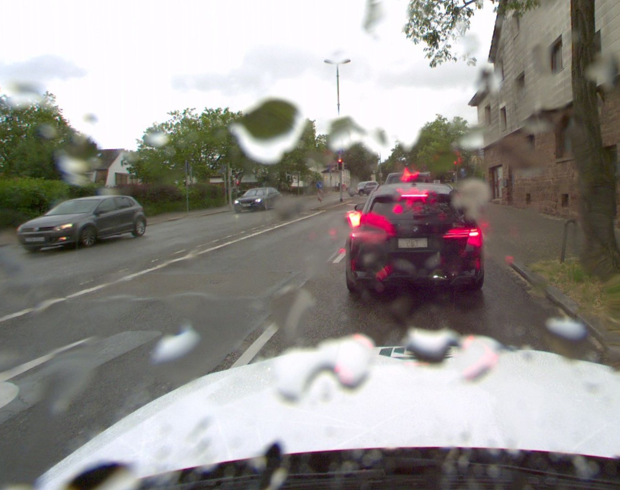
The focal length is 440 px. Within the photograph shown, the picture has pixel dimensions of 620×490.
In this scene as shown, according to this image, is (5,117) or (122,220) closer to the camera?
(122,220)

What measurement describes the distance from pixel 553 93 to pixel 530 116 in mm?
2446

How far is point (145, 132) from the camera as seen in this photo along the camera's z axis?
58113 millimetres

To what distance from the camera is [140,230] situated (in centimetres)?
1665

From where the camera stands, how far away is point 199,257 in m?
10.1

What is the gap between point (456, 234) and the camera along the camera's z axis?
5.19 meters

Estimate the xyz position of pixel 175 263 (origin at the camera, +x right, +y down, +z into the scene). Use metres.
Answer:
(-2.45, 0.28, 9.44)

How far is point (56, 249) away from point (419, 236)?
1202 cm

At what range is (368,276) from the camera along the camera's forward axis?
5474mm

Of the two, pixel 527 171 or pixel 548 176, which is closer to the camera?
pixel 548 176

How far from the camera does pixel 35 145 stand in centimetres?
4602

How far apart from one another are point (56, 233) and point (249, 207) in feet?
50.1

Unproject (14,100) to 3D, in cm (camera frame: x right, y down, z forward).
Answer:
(-3237, -1656, 5686)

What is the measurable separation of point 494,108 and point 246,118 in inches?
1746

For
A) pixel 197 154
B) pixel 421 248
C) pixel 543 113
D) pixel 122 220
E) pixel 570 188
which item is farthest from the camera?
pixel 197 154

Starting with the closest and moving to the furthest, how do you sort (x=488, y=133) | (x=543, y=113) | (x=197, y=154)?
(x=543, y=113) → (x=488, y=133) → (x=197, y=154)

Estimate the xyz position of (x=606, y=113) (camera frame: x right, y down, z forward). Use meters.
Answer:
(7.54, -3.24, 9.61)

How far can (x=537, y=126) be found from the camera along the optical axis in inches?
588

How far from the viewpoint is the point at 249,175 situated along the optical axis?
59443 millimetres

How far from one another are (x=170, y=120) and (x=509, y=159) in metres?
47.7

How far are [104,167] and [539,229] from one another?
69.3m

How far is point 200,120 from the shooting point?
188 feet

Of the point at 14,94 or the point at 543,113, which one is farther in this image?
the point at 14,94
